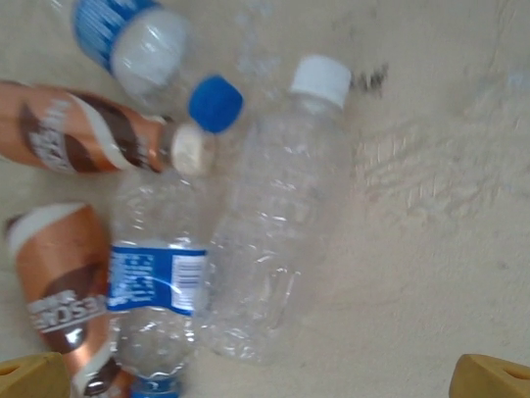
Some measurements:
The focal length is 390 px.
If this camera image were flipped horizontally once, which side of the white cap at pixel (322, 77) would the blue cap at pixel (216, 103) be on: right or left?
right
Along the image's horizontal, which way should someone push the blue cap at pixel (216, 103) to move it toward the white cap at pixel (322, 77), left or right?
right
